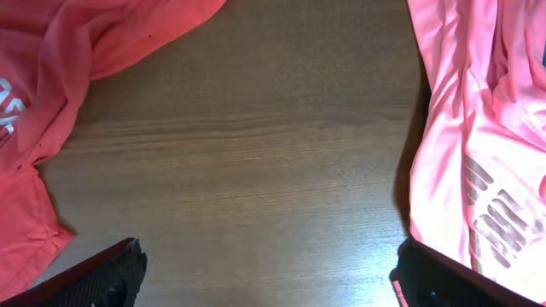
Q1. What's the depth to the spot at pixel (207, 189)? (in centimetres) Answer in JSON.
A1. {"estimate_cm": 33.7}

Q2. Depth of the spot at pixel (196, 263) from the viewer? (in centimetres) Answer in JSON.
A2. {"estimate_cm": 33.7}

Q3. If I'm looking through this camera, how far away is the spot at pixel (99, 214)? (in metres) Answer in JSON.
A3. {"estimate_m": 0.336}

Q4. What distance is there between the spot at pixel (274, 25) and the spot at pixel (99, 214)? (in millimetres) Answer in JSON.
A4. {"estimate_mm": 315}

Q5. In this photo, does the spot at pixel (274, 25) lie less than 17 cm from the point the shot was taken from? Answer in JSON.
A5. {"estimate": false}

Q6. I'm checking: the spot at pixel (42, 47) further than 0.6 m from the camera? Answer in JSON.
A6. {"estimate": false}

